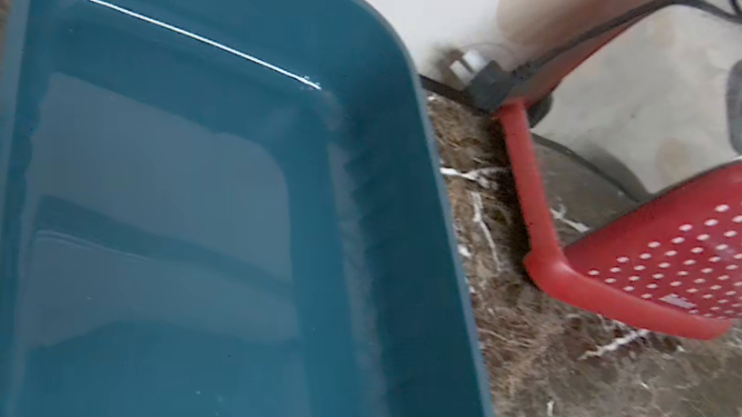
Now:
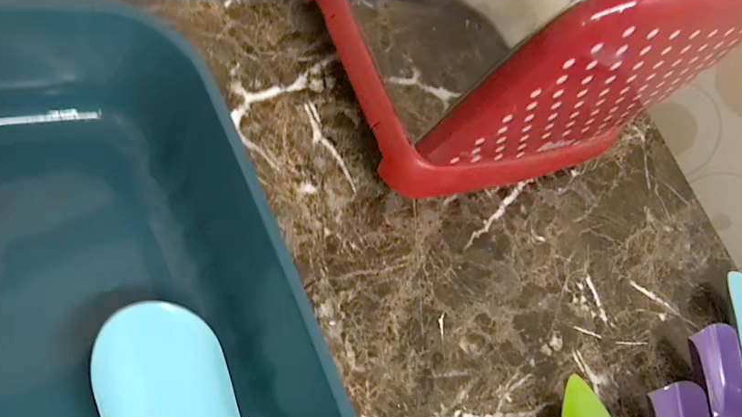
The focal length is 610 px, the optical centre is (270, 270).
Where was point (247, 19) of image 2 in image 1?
[442, 115]
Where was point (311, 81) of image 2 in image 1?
[481, 178]
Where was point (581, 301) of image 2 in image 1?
out of view
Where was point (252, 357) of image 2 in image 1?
[411, 337]
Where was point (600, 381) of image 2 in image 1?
out of view
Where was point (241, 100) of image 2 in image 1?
hidden
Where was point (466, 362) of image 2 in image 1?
out of view
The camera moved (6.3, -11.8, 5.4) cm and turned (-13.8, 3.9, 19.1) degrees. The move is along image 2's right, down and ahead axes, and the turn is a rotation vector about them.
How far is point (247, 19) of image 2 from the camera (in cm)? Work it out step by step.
In image 1: (442, 115)
Lens distortion: small, but non-square pixels can throw off triangulation
Estimated depth ≈ 44.1 cm
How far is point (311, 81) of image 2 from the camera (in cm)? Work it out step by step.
In image 1: (481, 178)
Lens distortion: small, but non-square pixels can throw off triangulation
Estimated depth ≈ 44.9 cm
